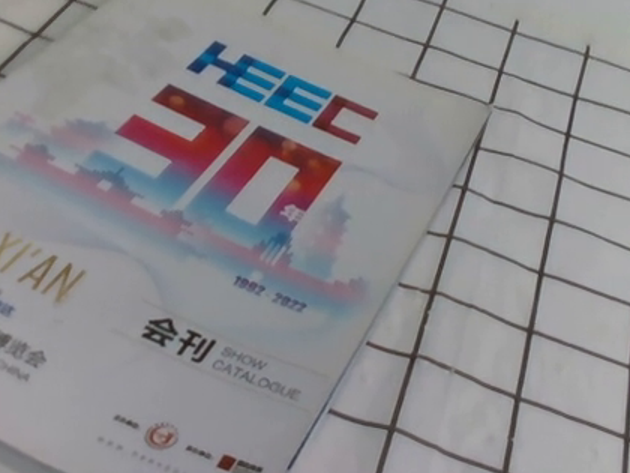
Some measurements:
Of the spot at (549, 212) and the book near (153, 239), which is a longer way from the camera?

the spot at (549, 212)

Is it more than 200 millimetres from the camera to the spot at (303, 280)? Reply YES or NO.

YES.

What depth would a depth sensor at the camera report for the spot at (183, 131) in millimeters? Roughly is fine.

I'd estimate 453 millimetres.

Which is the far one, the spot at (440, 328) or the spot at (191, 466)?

Probably the spot at (440, 328).

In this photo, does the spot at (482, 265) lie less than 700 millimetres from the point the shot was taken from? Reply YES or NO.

YES.

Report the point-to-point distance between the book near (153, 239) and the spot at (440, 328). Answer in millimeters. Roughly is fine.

Close to 132 millimetres.

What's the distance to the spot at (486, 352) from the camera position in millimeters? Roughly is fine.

398 millimetres or so.

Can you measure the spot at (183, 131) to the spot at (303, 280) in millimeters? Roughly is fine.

Somewhere around 107 millimetres.

